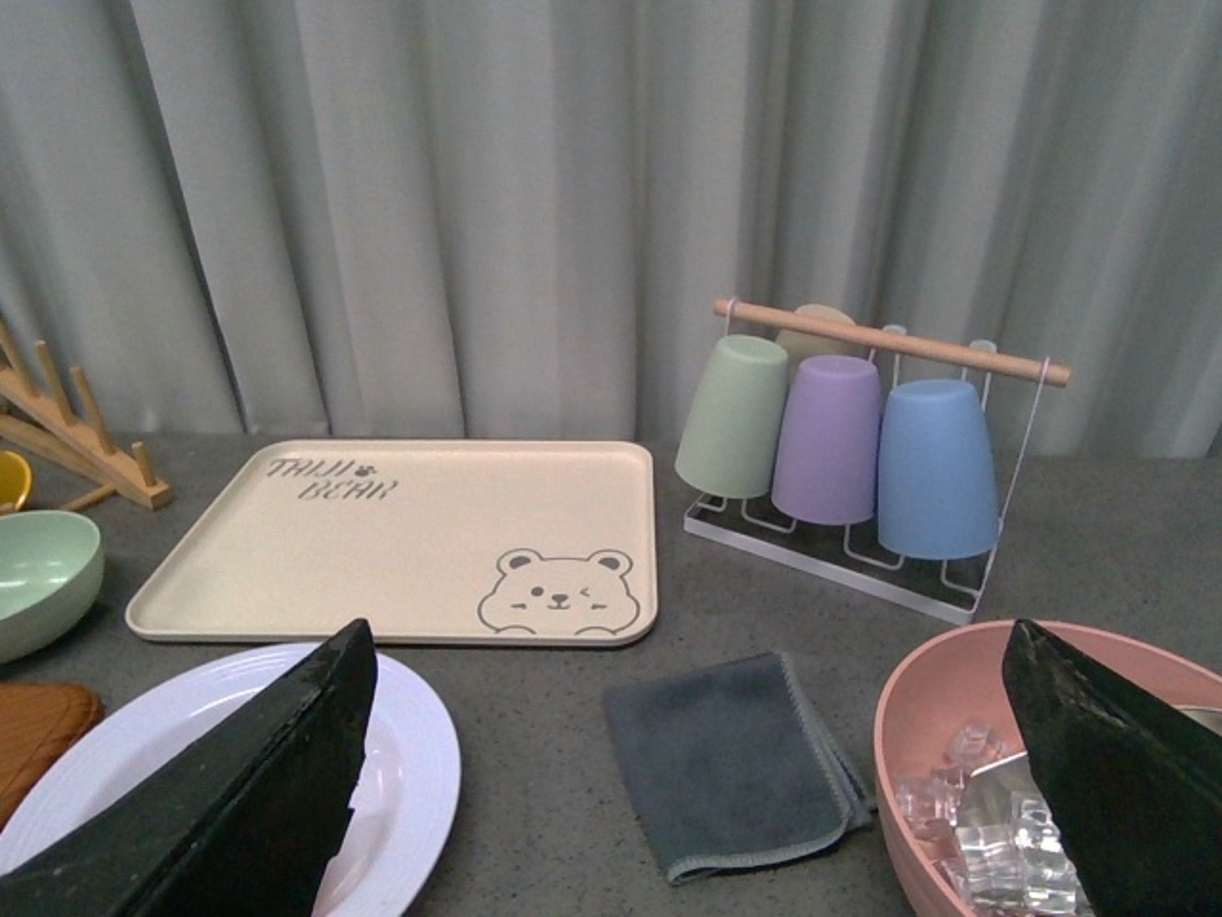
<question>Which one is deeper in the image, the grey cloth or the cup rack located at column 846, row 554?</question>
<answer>cup rack</answer>
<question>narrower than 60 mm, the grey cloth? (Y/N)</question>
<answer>N</answer>
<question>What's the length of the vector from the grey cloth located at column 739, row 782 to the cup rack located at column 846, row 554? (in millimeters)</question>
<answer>235</answer>
